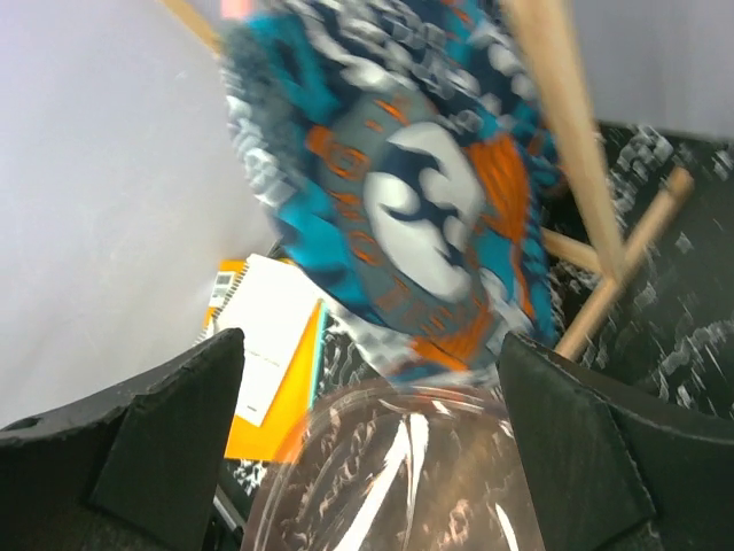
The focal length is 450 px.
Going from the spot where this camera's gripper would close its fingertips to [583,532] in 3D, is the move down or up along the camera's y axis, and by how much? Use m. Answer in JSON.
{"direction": "down", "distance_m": 0.031}

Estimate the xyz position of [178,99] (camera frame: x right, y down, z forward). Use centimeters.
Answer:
(-30.2, -28.3, 69.7)

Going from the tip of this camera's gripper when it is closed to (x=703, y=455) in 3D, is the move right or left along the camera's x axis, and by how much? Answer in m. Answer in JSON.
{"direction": "right", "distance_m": 0.043}

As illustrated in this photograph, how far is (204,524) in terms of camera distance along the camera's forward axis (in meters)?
0.12

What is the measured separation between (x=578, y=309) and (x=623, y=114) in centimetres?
25.7

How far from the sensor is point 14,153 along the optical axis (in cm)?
58.8

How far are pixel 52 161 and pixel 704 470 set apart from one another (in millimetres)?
769

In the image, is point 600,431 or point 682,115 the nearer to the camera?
point 600,431

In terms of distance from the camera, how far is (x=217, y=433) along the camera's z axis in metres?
0.12

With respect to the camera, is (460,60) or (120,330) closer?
(460,60)

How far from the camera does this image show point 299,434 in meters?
0.64

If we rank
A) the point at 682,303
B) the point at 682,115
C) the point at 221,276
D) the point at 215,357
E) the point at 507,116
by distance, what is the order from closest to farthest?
the point at 215,357, the point at 507,116, the point at 682,303, the point at 682,115, the point at 221,276

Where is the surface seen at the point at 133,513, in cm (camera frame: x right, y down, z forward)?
(-4.4, 4.3, 8.2)

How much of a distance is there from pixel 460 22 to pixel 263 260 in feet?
1.87

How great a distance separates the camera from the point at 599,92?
54.6 cm

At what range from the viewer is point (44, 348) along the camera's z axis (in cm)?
70.5

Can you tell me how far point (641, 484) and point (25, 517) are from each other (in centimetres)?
8.8

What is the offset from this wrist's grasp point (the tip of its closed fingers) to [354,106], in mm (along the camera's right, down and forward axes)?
(-7, -109, 81)

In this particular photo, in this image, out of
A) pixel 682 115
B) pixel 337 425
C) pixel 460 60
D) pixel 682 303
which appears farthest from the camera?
pixel 337 425

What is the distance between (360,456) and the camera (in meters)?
0.59

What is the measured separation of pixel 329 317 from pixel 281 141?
0.53 meters

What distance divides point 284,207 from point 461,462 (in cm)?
43.1

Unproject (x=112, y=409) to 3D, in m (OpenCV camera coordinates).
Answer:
(-0.048, 0.024, 0.083)

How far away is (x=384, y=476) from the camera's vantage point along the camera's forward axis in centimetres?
56.7

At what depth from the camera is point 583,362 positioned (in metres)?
0.49

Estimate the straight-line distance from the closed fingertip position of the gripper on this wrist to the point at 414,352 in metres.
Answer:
0.14

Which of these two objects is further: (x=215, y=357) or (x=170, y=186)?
(x=170, y=186)
